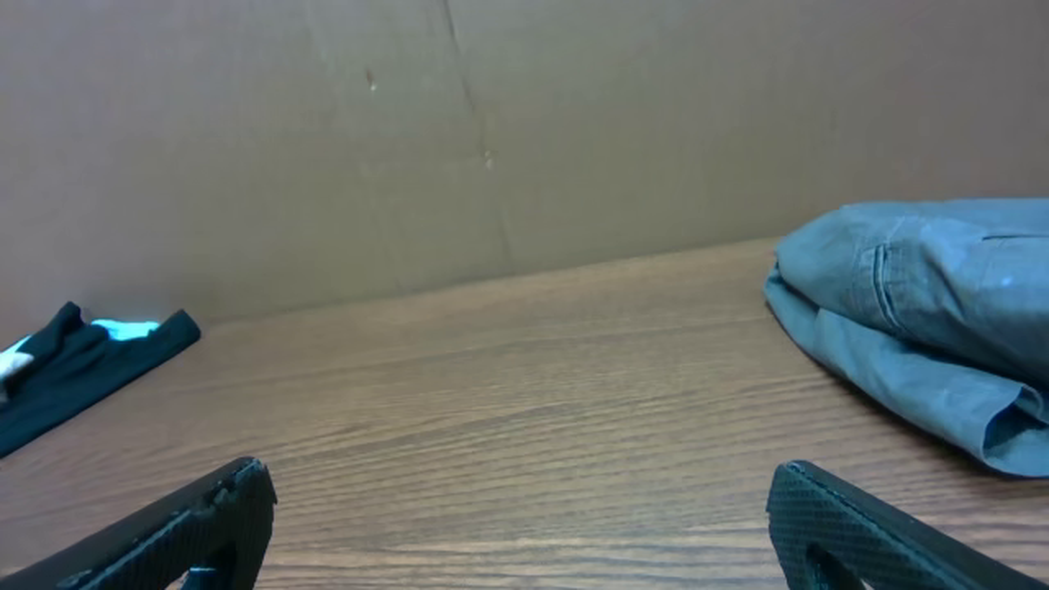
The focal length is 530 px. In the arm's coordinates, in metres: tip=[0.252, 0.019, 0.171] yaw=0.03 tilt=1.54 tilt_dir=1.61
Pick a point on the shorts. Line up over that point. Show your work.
Shorts: at (918, 312)
Going straight down, the gripper lands: below the picture
Offset right in the picture ~ 0.214 m
Offset up in the picture ~ 0.208 m
Picture right, in the arm's axes = (cos(yaw), sin(yaw)) = (cos(0.03), sin(0.03)) = (1.000, 0.030)
Picture up, in the arm's axes = (-sin(yaw), cos(yaw)) = (-0.030, 1.000)
Move = offset right * picture right + offset up * picture up = 0.214 * (1.000, 0.030) + 0.208 * (-0.030, 1.000) = (0.208, 0.214) m
Target = tip + move = (0.252, 0.019) + (0.208, 0.214) = (0.460, 0.233) m
Length of the move = sqrt(0.208**2 + 0.214**2) = 0.298 m
Lined up to begin with (within 0.02 m)? 0.298 >= 0.02, so no
